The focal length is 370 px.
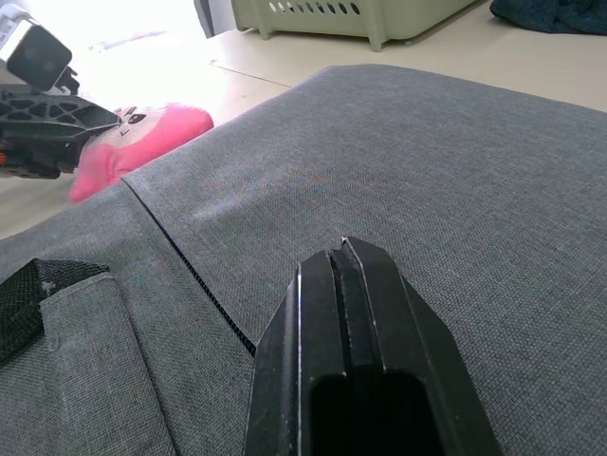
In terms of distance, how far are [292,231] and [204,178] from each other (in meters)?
0.062

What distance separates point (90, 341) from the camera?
0.100 m

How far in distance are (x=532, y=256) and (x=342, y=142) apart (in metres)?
0.089

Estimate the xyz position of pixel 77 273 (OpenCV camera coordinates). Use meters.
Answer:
(-0.077, 0.015, 0.125)

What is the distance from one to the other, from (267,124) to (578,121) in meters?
0.137

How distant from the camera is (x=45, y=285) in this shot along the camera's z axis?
0.122m

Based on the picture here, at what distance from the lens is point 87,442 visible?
3.11 inches

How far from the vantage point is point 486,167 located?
0.427 feet

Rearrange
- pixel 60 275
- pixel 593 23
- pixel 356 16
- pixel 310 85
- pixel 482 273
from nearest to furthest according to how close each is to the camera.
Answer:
1. pixel 482 273
2. pixel 60 275
3. pixel 310 85
4. pixel 593 23
5. pixel 356 16

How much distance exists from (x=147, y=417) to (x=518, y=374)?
80mm

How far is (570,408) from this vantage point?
69 mm

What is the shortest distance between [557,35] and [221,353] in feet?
1.271

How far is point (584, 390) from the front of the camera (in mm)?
71

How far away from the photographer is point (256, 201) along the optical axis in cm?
13.7

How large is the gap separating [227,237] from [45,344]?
60 millimetres

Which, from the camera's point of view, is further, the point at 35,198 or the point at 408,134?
the point at 35,198

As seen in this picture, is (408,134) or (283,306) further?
(408,134)

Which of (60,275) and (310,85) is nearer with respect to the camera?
(60,275)

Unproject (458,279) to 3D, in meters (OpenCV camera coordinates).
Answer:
(0.039, 0.013, 0.095)

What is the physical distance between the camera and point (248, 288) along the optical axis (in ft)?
0.344

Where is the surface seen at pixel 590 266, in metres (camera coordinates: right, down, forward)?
(0.071, 0.009, 0.092)

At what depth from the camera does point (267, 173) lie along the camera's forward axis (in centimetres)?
15.2

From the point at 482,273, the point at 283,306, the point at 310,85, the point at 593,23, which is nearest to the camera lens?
the point at 283,306
